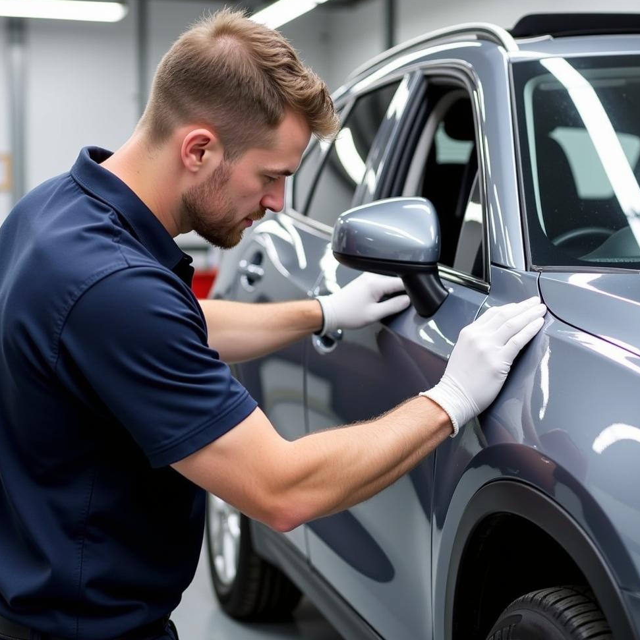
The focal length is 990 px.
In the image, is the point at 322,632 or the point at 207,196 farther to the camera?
the point at 322,632

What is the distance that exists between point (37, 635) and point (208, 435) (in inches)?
18.2

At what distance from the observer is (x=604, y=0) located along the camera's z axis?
24.4 feet

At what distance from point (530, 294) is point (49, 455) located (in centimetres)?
79

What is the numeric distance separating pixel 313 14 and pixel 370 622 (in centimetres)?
1416

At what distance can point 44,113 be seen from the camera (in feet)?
47.6

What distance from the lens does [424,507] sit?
1751 mm

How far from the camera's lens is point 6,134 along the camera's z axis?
47.1 feet

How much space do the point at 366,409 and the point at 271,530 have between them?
93 cm

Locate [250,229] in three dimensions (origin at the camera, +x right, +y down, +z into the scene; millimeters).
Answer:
(-227, -296, 3229)

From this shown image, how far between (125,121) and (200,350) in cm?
1412

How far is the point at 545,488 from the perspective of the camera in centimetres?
134

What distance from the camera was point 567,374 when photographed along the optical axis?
1363 mm

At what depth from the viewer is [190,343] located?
1391mm

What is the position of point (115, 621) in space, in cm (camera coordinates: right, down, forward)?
(-32, 47, 155)

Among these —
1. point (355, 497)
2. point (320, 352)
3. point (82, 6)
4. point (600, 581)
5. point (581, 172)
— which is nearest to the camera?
point (600, 581)

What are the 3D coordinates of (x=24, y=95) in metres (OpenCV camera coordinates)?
(-4.29, -3.27, 14.45)

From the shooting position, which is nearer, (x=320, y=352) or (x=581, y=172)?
(x=581, y=172)

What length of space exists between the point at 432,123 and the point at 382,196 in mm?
241

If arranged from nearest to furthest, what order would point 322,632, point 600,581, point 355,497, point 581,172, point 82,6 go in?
point 600,581
point 355,497
point 581,172
point 322,632
point 82,6

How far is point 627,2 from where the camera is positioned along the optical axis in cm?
703

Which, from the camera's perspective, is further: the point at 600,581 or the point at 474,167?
the point at 474,167

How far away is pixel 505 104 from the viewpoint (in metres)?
1.93
